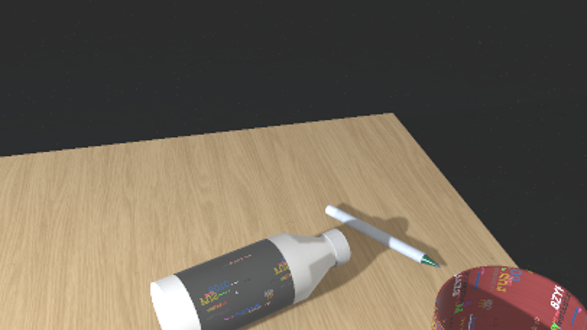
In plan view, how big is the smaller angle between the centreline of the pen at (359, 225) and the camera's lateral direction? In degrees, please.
44°

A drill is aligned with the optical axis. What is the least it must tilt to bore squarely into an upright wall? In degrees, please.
31°

